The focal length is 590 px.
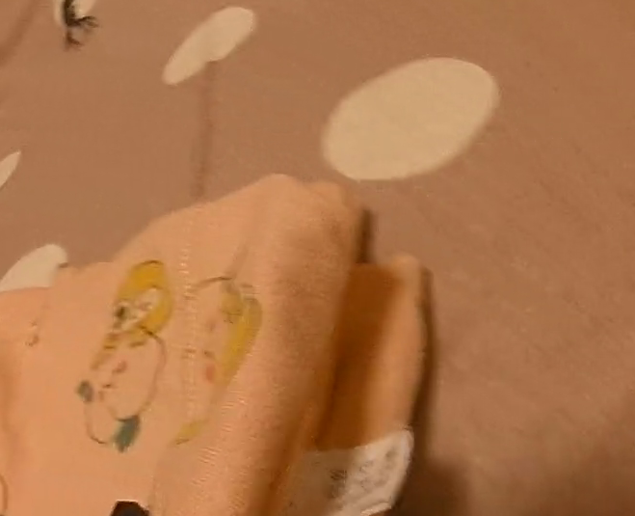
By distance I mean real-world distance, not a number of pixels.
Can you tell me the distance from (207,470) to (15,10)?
518mm

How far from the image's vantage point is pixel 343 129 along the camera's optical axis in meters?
0.222

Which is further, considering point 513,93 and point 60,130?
point 60,130

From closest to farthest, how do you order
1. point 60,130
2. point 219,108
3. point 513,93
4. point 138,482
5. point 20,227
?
point 138,482
point 513,93
point 219,108
point 20,227
point 60,130

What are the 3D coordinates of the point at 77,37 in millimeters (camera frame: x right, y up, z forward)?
(-183, 184, 427)

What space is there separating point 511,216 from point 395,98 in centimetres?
8.4

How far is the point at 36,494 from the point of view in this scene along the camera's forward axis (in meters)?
0.138

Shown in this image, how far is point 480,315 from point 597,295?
0.094 feet

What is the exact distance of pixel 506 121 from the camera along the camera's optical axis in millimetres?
184

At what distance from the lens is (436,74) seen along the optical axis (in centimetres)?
21.9

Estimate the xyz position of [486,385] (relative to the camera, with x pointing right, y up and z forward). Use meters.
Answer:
(0.037, -0.026, 0.124)

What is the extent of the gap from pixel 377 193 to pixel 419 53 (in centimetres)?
8.2

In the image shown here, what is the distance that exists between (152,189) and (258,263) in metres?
0.169

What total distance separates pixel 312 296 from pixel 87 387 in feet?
0.258

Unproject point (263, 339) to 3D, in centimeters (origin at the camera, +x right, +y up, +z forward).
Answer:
(-0.9, -1.4, 9.9)

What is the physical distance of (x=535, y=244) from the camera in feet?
0.477

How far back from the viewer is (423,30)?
24.6cm

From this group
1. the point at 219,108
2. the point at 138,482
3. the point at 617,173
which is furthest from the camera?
the point at 219,108

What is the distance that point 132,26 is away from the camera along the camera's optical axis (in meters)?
0.398

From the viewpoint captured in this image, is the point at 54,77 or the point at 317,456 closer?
the point at 317,456

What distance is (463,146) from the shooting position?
0.606ft

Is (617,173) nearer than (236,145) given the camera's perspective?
Yes

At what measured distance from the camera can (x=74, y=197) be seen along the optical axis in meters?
0.306
